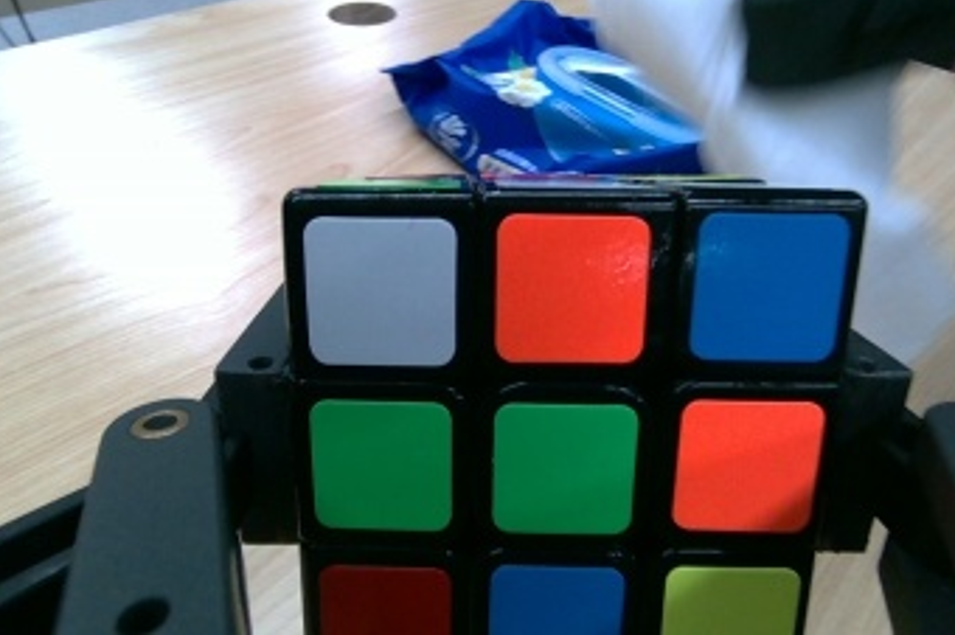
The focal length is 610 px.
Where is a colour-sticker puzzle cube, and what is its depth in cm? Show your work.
Location: (568, 425)
Opposite edges: (290, 406), (838, 406)
Size in the image = 838 - 290 = 548 px
Real size ≈ 6.3 cm
Distance = focal length · real size / size in the image = 610 · 6.3 / 548 = 7.0 cm
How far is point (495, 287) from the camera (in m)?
0.07
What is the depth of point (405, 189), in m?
0.07
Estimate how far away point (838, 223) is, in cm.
6.5
